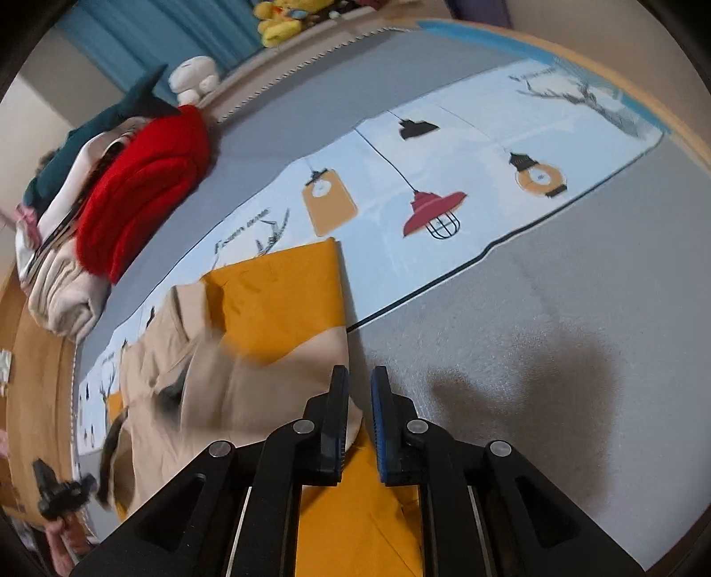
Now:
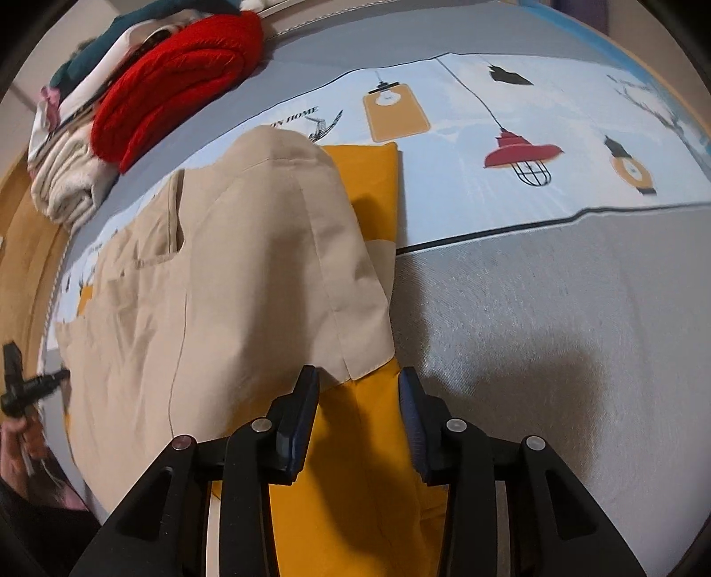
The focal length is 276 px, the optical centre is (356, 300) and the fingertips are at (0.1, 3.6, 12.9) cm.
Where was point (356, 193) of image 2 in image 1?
[311, 292]
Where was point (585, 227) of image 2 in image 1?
[494, 258]
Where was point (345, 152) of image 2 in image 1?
[295, 256]
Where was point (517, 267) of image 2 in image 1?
[440, 315]
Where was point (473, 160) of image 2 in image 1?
[395, 233]
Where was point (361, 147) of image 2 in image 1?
[307, 247]
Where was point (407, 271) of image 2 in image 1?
[358, 343]
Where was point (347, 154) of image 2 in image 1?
[297, 258]
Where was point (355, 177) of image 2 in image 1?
[306, 279]
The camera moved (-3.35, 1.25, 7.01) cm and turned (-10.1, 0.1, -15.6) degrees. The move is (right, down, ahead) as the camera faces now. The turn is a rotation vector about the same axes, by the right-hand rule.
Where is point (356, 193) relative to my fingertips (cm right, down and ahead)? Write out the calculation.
Match in image 1: (311, 292)
Lens distortion: too large to triangulate
Depth ≈ 18.9 cm
Right of the camera ≈ 0.0 cm
Down from the camera ≈ -7.8 cm
From the fingertips = (right, down, depth) - fingertips = (0.0, -7.8, 18.9) - (0.1, 3.6, 12.9) = (-0.1, -11.4, 6.0) cm
If I closed now, would that point be between the fingertips? no
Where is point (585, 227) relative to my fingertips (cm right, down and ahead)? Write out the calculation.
Match in image 1: (494, 258)
Lens distortion: too large to triangulate
Depth ≈ 14.2 cm
Right of the camera ≈ 16.6 cm
Down from the camera ≈ -5.4 cm
From the fingertips = (right, down, depth) - fingertips = (16.6, -5.4, 14.2) - (0.1, 3.6, 12.9) = (16.5, -9.0, 1.3) cm
If I closed now, would that point be between the fingertips? no
